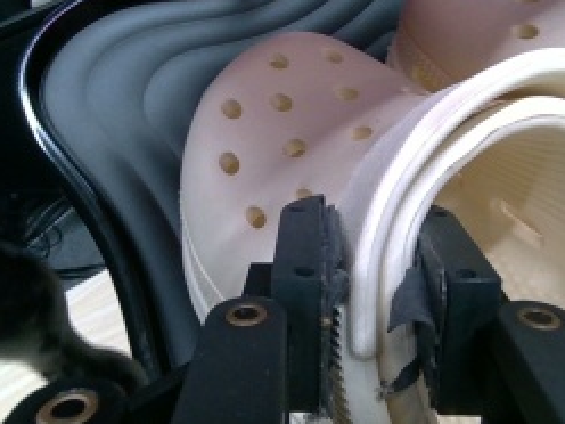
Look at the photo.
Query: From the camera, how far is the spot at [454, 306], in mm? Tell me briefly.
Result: 71 mm from the camera.
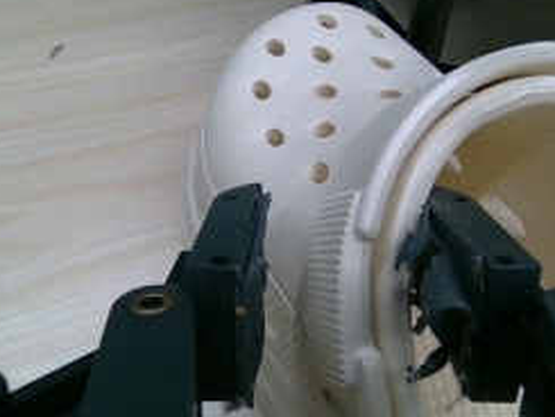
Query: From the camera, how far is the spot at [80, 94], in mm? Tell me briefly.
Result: 265 mm from the camera.
